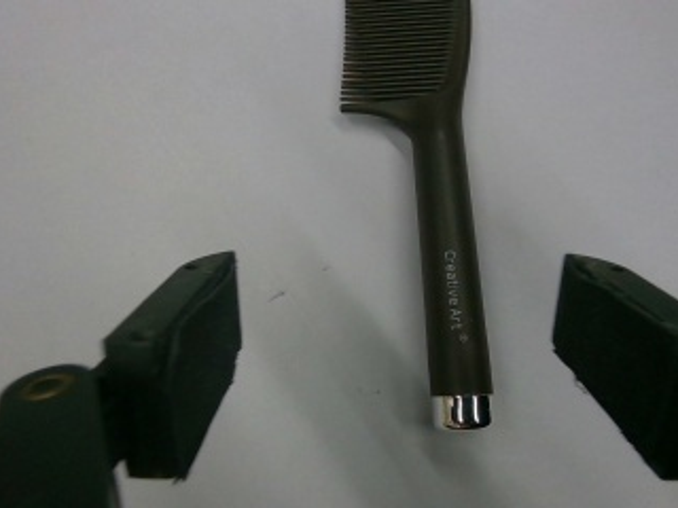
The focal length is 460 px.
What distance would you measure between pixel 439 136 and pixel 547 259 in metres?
0.059

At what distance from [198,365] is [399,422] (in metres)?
0.093

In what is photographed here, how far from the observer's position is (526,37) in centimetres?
18.6

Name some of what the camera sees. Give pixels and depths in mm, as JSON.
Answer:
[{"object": "worktop", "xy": [70, 128], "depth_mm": 180}, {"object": "comb", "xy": [450, 212], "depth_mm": 150}]

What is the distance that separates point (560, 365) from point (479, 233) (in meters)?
0.052

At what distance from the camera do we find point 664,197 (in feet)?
0.547

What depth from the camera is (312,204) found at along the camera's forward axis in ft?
0.556

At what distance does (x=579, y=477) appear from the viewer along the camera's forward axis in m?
0.143

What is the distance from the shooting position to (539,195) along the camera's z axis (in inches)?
6.61

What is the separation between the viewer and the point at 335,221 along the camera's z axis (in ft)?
0.549

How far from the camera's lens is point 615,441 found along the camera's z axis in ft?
0.477

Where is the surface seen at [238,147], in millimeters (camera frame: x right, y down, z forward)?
(-38, -41, 176)

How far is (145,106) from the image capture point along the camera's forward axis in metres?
0.182

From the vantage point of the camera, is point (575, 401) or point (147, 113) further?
point (147, 113)

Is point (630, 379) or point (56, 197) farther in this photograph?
point (56, 197)

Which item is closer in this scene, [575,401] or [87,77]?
[575,401]

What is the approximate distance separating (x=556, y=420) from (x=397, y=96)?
0.417ft

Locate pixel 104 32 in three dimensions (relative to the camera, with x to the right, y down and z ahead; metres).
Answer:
(-0.095, -0.091, 0.191)
